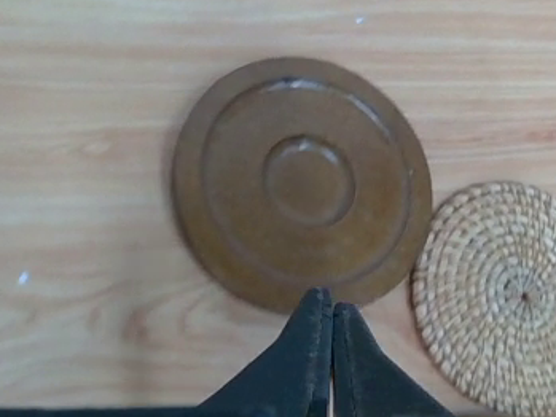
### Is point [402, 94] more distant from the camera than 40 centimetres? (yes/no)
No

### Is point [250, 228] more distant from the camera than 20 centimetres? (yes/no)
Yes

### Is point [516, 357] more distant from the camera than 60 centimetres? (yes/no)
No

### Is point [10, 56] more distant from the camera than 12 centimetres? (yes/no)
Yes

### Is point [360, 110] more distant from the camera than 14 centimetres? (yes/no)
Yes

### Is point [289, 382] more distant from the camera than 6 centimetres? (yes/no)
Yes

